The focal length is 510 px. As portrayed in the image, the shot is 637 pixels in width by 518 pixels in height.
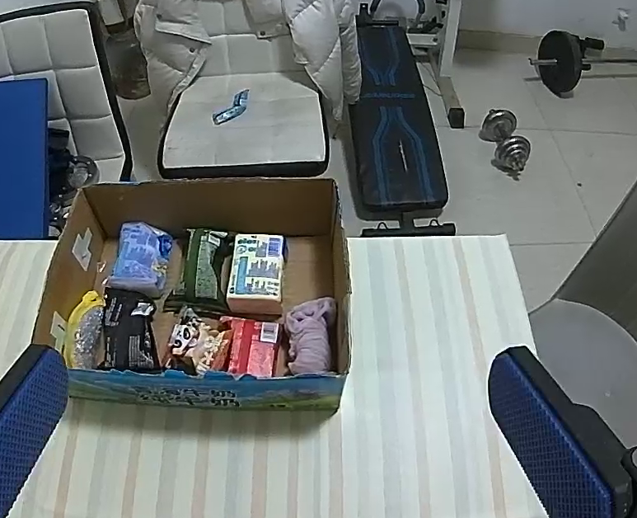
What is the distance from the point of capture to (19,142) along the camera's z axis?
0.93 metres

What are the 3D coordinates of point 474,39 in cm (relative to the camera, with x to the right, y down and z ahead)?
(71.9, -96.5, 206.3)

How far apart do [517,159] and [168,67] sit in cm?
114.7

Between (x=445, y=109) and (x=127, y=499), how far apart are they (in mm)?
1743

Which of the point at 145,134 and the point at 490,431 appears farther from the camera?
the point at 145,134

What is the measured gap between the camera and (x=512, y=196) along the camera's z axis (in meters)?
1.60

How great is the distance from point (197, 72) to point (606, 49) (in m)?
2.00

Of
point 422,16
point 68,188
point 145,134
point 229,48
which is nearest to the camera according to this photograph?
point 68,188

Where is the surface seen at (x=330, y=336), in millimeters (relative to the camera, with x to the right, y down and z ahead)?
(14, 83, 546)

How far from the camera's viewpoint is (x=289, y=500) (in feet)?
1.54

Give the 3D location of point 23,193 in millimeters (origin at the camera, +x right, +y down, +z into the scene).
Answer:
(-622, -127, 941)

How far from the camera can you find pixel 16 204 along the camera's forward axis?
0.94 metres

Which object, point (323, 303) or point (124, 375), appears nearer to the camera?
point (124, 375)

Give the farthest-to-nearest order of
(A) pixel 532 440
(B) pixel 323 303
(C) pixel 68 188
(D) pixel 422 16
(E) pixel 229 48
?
(D) pixel 422 16 → (E) pixel 229 48 → (C) pixel 68 188 → (B) pixel 323 303 → (A) pixel 532 440

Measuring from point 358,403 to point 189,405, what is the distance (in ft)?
0.58

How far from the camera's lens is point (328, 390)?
467mm

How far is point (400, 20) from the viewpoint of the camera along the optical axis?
1.91 metres

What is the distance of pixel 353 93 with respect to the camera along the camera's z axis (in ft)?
4.89

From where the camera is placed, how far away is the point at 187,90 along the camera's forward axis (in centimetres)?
128.0

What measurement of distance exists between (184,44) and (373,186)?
67.7 cm

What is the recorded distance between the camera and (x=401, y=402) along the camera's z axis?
53.2cm

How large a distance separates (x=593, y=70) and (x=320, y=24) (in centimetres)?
163.4

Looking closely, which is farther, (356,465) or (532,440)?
(356,465)
